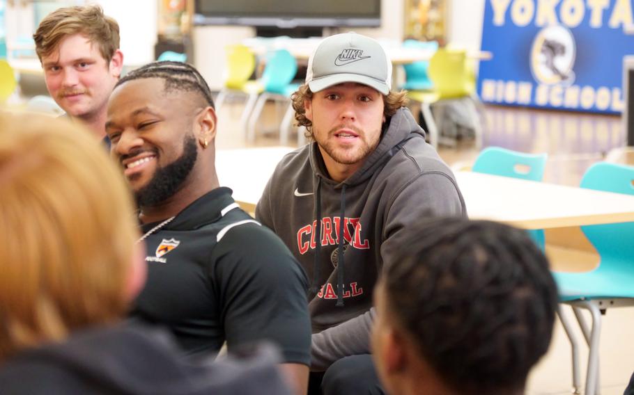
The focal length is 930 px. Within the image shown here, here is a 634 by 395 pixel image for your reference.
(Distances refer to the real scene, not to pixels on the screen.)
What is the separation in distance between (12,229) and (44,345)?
0.11m

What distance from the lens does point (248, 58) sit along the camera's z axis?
34.4 ft

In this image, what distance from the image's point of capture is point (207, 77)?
15.0 meters

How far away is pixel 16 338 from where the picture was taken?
2.69 ft

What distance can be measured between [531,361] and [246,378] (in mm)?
397

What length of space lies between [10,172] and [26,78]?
8668 mm

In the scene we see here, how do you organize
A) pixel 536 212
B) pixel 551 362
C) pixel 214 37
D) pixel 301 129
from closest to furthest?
1. pixel 536 212
2. pixel 551 362
3. pixel 301 129
4. pixel 214 37

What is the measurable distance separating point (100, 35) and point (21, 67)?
236 inches

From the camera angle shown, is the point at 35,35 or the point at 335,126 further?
the point at 35,35

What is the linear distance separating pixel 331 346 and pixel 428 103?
7.12 metres

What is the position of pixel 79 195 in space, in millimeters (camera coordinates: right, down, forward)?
(-208, -2, 819)

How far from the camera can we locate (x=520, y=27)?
13016 mm

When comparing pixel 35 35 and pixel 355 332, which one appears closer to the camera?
pixel 355 332

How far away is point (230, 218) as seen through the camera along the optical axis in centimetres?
181

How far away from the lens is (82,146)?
85cm

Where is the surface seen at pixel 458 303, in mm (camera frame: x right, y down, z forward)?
(166, 125, 1094)

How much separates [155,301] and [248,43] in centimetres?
995

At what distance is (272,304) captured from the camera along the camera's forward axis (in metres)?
1.60

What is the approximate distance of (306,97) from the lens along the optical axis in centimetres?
279

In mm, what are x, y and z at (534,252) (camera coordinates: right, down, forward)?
(262, 66, 1123)

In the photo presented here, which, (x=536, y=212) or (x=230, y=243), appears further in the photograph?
(x=536, y=212)

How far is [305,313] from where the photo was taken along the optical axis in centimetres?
163

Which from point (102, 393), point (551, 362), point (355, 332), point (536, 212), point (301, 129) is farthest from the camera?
point (301, 129)
